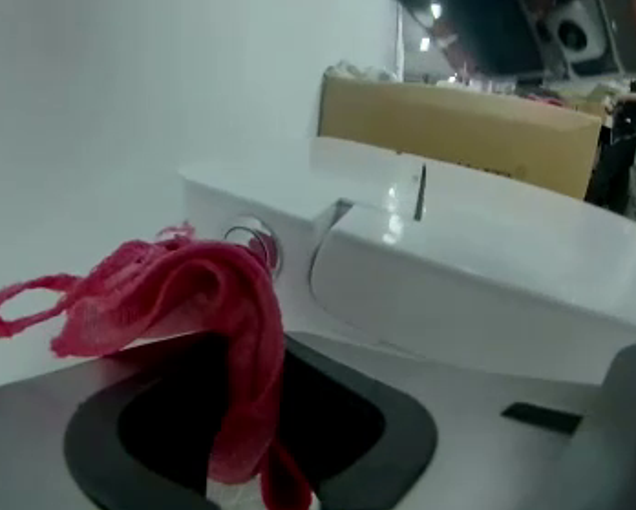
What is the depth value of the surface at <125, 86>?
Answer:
18.6 cm
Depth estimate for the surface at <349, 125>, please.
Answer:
75.9 cm
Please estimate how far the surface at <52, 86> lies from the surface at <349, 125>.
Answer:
74.7 cm
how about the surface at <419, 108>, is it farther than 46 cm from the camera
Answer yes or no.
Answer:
yes
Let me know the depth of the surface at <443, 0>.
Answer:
10.2 cm
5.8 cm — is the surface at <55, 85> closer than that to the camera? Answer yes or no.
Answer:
no
